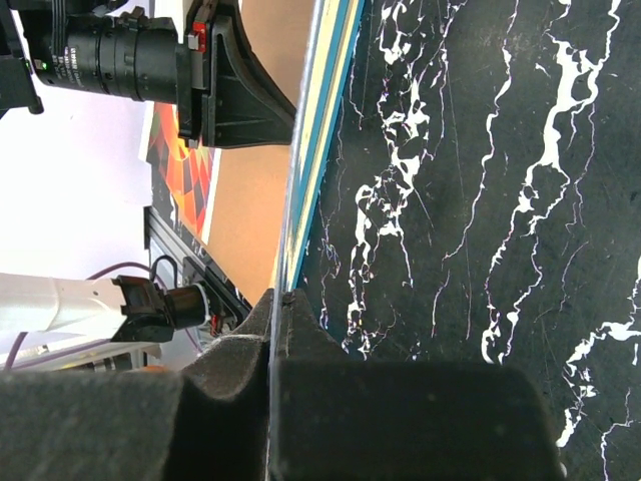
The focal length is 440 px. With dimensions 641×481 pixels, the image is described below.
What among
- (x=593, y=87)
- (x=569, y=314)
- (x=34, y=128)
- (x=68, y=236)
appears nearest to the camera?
(x=593, y=87)

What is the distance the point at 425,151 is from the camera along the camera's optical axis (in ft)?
0.998

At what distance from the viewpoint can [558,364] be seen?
249 mm

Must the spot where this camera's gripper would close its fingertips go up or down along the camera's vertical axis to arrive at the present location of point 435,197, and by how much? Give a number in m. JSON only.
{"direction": "up", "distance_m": 0.049}

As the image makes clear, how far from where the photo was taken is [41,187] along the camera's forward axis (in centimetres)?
72.5

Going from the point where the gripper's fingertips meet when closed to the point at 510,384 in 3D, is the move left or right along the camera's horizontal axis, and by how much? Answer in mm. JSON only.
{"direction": "right", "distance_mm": 28}

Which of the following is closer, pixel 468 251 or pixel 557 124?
pixel 557 124

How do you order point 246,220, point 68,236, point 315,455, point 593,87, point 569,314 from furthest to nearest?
point 68,236
point 246,220
point 569,314
point 593,87
point 315,455

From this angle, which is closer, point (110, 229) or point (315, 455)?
point (315, 455)

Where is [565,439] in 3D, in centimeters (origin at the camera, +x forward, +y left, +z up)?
(25.1, -14.1, -11.4)

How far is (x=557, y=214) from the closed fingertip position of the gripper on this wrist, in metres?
0.172

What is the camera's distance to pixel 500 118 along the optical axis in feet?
0.849

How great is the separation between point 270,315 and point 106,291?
0.495 meters

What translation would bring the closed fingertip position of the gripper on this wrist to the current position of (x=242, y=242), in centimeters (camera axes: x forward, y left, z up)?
(38.5, 8.3, 1.7)

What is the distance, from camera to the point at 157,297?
59.0cm

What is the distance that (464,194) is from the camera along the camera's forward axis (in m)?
0.285

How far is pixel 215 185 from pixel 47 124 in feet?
1.144

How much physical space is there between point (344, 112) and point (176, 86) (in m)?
0.136

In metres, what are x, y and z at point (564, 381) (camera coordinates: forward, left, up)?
(0.248, -0.138, -0.080)

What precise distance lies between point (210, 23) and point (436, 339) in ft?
0.886

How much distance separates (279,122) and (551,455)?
350 millimetres

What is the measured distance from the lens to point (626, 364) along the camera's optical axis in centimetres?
22.2

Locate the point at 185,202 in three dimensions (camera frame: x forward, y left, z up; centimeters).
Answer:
(66.8, 21.0, 5.8)

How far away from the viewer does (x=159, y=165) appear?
766mm

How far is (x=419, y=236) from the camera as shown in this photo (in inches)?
12.52

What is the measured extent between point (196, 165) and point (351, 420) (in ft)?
2.060

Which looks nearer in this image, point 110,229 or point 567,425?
point 567,425
